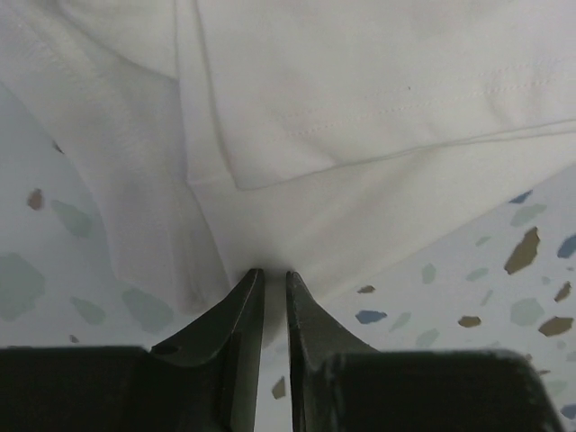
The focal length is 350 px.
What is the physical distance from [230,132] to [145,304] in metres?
0.085

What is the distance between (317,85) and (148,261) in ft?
0.310

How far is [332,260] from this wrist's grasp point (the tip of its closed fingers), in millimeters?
27

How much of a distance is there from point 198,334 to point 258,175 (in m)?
0.067

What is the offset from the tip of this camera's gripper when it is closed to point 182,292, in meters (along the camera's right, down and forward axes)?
(-0.040, 0.007, 0.002)

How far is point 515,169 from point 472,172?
0.063ft

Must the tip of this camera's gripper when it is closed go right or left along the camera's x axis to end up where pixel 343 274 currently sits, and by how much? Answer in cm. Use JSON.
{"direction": "right", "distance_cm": 3.1}

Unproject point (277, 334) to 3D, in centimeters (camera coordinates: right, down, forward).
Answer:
(-0.8, 5.6, 17.1)

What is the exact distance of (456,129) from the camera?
13.4cm

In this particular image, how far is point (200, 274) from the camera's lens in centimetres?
14.9

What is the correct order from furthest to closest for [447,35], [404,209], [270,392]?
[270,392] → [404,209] → [447,35]

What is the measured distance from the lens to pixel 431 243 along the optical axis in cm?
15.8

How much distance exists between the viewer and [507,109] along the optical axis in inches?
5.20

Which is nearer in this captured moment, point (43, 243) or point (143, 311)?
point (43, 243)

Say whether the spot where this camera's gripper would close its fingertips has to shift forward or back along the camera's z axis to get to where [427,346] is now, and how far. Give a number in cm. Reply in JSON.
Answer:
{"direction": "forward", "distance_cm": 4.4}

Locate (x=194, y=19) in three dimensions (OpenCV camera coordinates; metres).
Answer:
(-0.030, -0.060, 0.105)

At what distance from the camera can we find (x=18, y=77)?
0.348 ft

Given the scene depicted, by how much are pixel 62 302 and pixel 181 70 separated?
0.109 m

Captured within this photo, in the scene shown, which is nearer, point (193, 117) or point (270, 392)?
point (193, 117)

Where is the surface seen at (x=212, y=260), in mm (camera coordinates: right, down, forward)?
(-34, 18, 148)

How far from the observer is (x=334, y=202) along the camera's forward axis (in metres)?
0.144

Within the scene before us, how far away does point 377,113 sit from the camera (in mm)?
127

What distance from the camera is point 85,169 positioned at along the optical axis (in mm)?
122

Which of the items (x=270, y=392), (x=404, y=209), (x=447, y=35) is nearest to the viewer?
(x=447, y=35)

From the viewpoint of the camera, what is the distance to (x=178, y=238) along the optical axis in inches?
5.43
